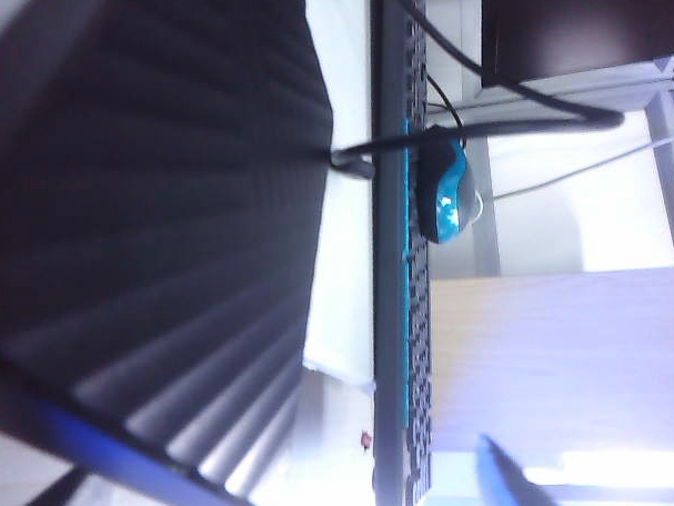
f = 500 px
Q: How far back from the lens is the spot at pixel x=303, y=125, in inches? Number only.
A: 6.8
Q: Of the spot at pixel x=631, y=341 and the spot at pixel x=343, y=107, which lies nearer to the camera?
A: spot at pixel x=343, y=107
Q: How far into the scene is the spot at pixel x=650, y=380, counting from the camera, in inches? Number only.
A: 21.3
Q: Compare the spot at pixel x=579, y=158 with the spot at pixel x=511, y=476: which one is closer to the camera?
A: spot at pixel x=511, y=476
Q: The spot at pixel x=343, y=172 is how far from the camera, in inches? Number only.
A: 8.8
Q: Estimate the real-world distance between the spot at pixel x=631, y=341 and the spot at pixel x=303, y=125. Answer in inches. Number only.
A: 20.8
